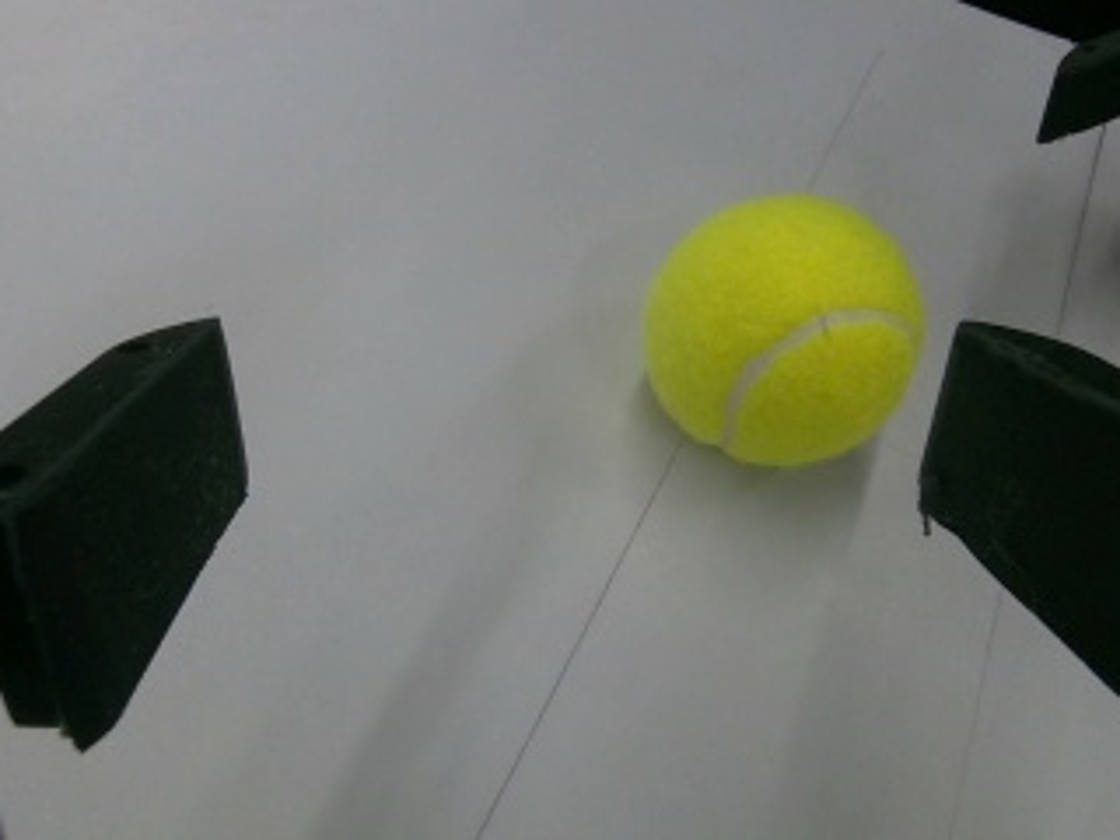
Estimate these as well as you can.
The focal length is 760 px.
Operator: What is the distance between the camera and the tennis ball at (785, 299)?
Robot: About 16.1 centimeters
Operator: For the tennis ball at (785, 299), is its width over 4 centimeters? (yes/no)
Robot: Yes
